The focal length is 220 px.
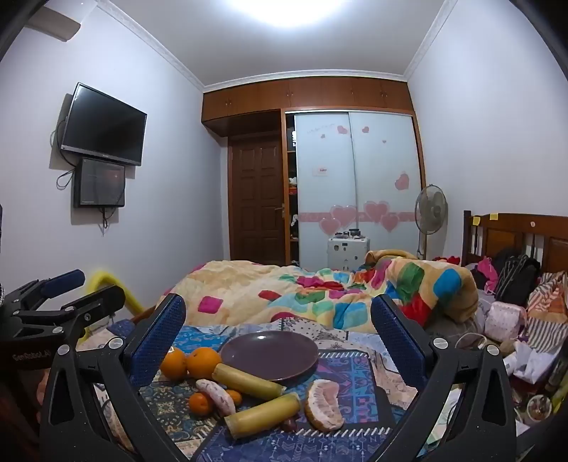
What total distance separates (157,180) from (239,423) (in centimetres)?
193.4

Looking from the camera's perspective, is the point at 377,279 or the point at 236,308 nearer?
the point at 236,308

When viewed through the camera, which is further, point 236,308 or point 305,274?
point 305,274

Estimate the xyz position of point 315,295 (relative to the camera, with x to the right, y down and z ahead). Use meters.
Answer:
(0.153, 0.241, 0.854)

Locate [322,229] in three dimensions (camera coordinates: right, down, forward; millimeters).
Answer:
(462, -63, 2239)

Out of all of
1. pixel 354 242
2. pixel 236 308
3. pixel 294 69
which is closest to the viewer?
pixel 236 308

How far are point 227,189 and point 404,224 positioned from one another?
91.47 inches

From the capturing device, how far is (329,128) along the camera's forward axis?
2.13 metres

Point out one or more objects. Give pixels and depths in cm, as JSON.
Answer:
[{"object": "small mandarin", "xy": [200, 403], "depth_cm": 22.8}, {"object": "empty purple plate", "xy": [270, 352], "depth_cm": 41.9}]

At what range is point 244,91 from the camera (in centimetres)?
220.5

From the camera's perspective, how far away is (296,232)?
2345 mm

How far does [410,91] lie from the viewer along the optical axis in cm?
181.7

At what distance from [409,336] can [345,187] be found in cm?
224.8

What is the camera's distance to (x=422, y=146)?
1883 millimetres

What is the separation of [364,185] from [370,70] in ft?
4.68

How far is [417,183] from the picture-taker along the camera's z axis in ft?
6.48

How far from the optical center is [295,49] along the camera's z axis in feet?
5.29

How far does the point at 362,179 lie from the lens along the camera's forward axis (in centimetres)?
210.5
